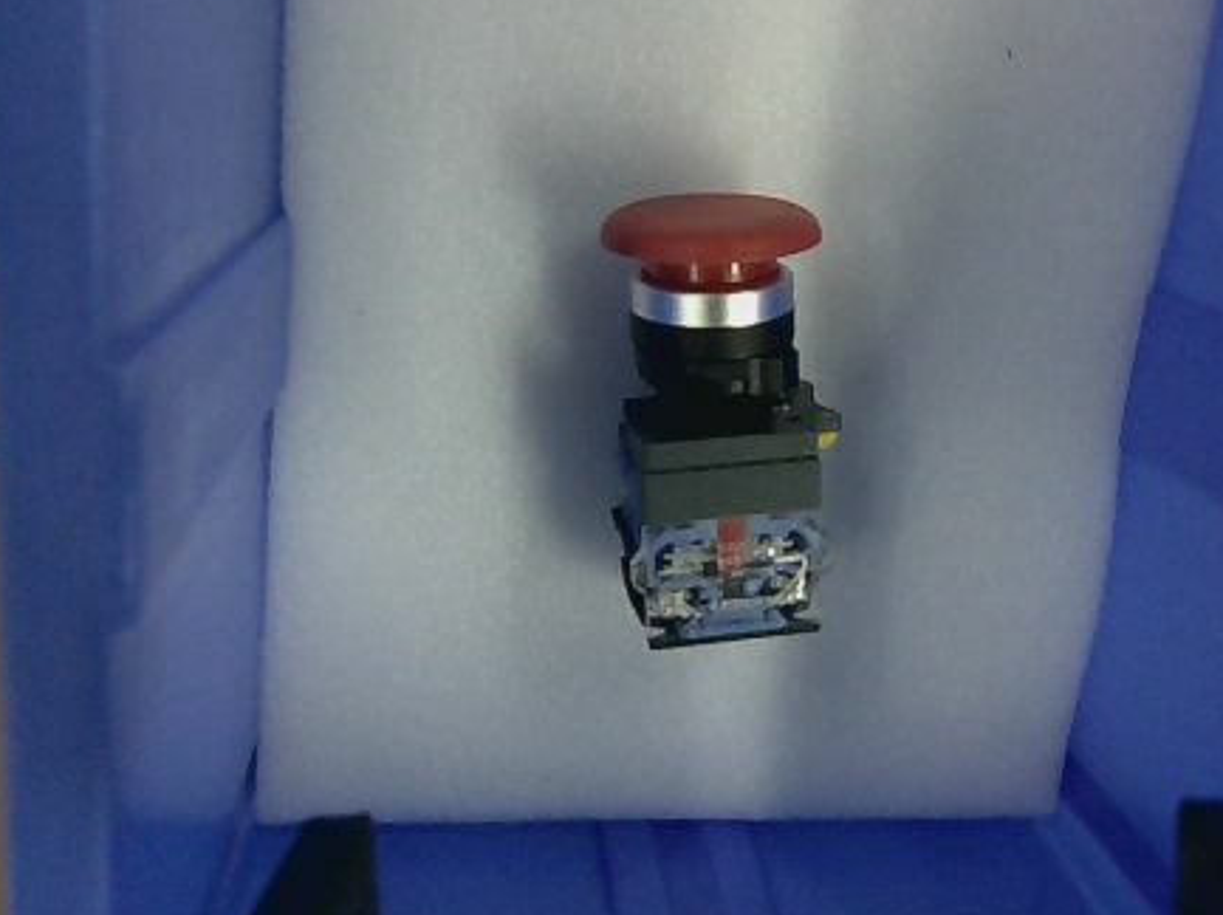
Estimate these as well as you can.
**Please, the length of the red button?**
~3.7 cm

